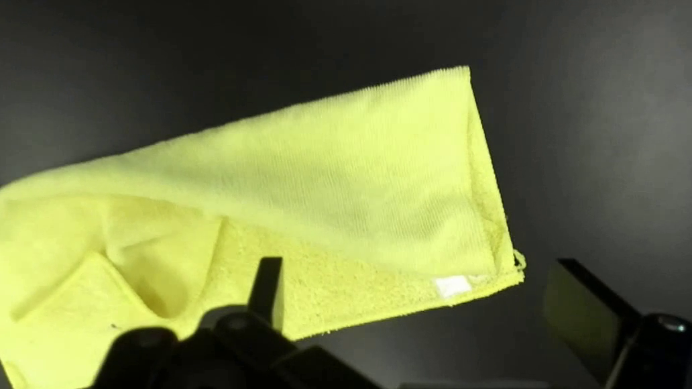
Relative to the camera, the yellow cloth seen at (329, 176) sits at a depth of 11.7in.
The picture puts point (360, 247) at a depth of 11.8in.
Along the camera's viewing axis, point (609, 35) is 11.3in out.
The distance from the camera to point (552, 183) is 12.2in.
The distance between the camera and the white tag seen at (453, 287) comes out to 12.8in.
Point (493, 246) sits 12.4in from the camera.
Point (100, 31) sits 11.6in from the camera.
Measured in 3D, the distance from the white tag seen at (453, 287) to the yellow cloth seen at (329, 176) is 4.4in.
